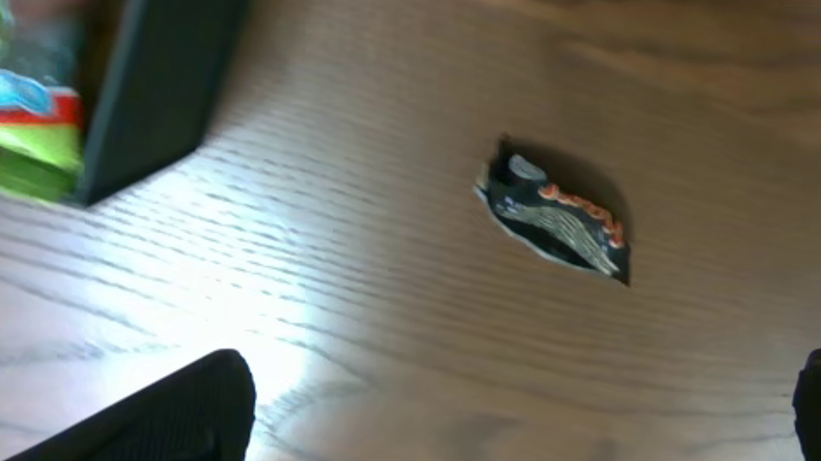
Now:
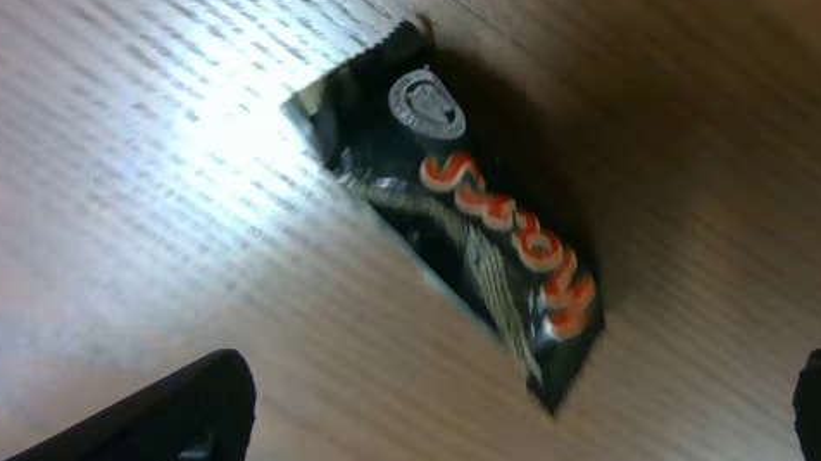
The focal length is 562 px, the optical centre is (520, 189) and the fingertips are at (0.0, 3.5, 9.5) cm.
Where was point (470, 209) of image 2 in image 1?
[564, 202]
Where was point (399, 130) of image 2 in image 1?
[523, 181]
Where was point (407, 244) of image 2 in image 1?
[527, 240]
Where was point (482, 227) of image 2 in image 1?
[569, 208]
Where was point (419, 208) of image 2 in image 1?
[539, 213]
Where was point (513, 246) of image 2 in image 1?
[585, 212]
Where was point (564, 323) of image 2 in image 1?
[616, 241]
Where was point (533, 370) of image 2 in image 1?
[612, 267]
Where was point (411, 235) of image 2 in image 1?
[529, 234]
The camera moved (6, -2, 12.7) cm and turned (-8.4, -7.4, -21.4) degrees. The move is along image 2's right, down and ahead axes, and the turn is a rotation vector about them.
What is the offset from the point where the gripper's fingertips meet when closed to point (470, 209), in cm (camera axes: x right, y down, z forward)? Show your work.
Same point in image 1: (564, 202)
Lens distortion: small
With the camera's turn undone = (564, 202) rotated by (8.4, 7.4, 21.4) degrees = (644, 150)
Shift in x = 644 - 470 = 174 px
Pixels from centre = 644 - 520 = 124 px
Depth = (focal length * move right - pixels from centre * move ahead) / shift = (562 * 6 - 124 * 12.7) / 174 = (3372 - 1574.8) / 174 = 1797.2 / 174 = 10.3 cm
Right of the camera = (x - centre x) * depth / focal length = (470 - 520) * 10.3 / 562 = -0.9 cm
Down from the camera = (y - centre y) * depth / focal length = (209 - 189) * 10.3 / 562 = 0.4 cm
From the fingertips = (right, down, depth) - fingertips = (-0.9, 0.4, 10.3) - (0.0, 3.5, 9.5) = (-0.9, -3.1, 0.8) cm
Between the fingers? no
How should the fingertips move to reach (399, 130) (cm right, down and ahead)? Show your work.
Same point in image 1: (523, 181)
Lens distortion: small
With the camera's turn undone = (523, 181) rotated by (8.4, 7.4, 21.4) degrees = (613, 115)
Shift in x = 613 - 399 = 214 px
Pixels from centre = 613 - 520 = 93 px
Depth = (focal length * move right - pixels from centre * move ahead) / shift = (562 * 6 - 93 * 12.7) / 214 = (3372 - 1181.1) / 214 = 2190.9 / 214 = 10.2 cm
Right of the camera = (x - centre x) * depth / focal length = (399 - 520) * 10.2 / 562 = -2.2 cm
Down from the camera = (y - centre y) * depth / focal length = (130 - 189) * 10.2 / 562 = -1.1 cm
From the fingertips = (right, down, depth) - fingertips = (-2.2, -1.1, 10.2) - (0.0, 3.5, 9.5) = (-2.2, -4.6, 0.7) cm
Between the fingers? no
